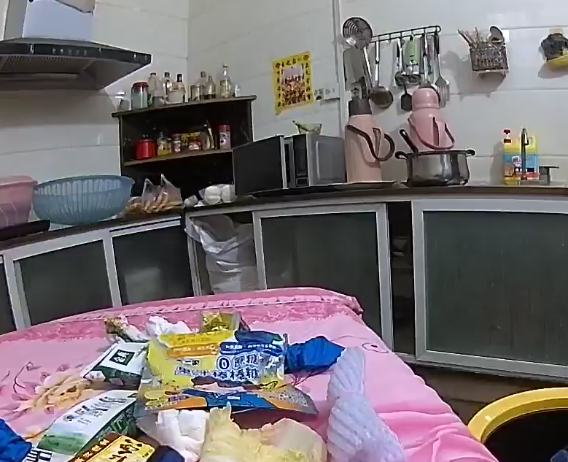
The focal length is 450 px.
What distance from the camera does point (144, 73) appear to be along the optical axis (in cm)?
261.5

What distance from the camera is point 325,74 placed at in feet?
7.38

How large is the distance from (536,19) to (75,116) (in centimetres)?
231.8

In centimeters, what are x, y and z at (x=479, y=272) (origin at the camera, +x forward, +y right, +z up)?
(133.4, 62.0, -12.0)

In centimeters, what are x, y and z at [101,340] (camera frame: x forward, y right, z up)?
(71.2, -31.9, -17.1)

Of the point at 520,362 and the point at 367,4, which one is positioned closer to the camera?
the point at 520,362

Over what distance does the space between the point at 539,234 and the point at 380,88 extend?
3.677 ft

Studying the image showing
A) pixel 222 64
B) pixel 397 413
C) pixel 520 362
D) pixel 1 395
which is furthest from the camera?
pixel 222 64

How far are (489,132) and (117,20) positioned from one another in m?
2.20

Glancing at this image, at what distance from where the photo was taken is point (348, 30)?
82.59 inches

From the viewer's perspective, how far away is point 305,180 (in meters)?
1.97

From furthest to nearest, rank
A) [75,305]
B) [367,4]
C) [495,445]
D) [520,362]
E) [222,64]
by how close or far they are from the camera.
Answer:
[222,64], [367,4], [75,305], [520,362], [495,445]

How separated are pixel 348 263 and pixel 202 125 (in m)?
1.49

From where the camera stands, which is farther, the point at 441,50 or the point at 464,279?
the point at 441,50

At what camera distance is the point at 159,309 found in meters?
0.88

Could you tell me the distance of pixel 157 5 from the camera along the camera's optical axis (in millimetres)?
2649

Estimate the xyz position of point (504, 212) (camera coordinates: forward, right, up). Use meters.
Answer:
(1.262, 0.665, 0.076)

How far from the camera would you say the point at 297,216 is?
1.78 m

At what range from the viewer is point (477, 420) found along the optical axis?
16.32 inches

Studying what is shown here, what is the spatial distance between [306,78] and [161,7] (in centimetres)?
122.7

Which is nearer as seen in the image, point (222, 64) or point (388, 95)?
point (388, 95)

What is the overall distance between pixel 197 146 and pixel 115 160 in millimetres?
496

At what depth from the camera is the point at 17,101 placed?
6.498ft
